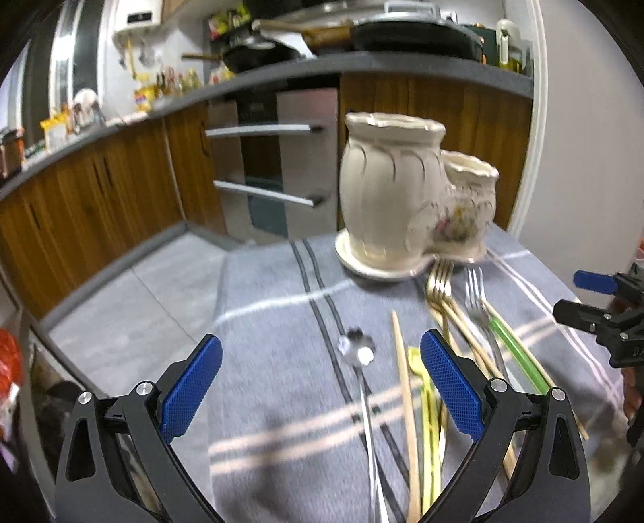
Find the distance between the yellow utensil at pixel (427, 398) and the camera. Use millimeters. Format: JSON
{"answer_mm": 145}
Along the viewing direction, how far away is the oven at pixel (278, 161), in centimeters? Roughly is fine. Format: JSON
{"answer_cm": 72}
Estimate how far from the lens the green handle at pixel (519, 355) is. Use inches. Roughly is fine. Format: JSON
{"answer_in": 6}
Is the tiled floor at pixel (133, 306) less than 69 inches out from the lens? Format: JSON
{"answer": true}
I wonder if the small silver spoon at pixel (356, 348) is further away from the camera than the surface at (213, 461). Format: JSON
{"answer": true}
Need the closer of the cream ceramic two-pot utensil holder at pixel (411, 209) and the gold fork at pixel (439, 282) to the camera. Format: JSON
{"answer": "cream ceramic two-pot utensil holder"}
